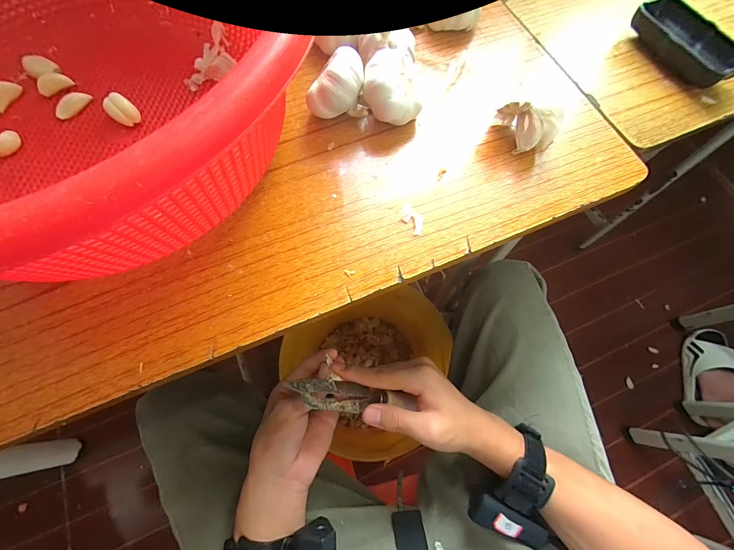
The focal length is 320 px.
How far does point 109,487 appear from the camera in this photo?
81.9 cm

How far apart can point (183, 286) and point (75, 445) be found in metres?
0.949

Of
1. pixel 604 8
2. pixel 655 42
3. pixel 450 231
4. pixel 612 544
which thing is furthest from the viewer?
pixel 604 8

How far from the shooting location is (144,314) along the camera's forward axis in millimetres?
225

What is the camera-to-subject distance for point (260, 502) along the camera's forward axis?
0.290m

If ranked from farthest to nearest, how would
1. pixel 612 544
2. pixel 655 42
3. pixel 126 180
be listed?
pixel 655 42
pixel 612 544
pixel 126 180

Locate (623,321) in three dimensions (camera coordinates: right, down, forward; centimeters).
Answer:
(83.2, 15.1, 104.3)

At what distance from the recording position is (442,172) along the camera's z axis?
0.889 ft

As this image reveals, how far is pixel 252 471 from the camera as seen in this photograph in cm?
30.0

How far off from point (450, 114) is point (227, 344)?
0.875 feet

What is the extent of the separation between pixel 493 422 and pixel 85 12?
55.2cm

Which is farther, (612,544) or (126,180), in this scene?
(612,544)

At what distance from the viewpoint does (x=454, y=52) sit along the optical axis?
320 millimetres

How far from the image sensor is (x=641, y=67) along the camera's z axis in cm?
32.4

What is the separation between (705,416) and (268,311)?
1.243 m

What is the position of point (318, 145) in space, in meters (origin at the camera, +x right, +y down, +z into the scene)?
(-0.042, -0.113, 0.279)

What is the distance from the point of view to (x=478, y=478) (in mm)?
358

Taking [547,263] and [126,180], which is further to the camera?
[547,263]

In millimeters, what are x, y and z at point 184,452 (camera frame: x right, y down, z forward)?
(-204, 199, 360)

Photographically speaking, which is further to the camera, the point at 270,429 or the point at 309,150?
the point at 270,429

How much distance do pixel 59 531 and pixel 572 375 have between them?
3.761 feet

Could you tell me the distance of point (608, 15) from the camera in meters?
0.352

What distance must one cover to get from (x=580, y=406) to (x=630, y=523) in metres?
0.115
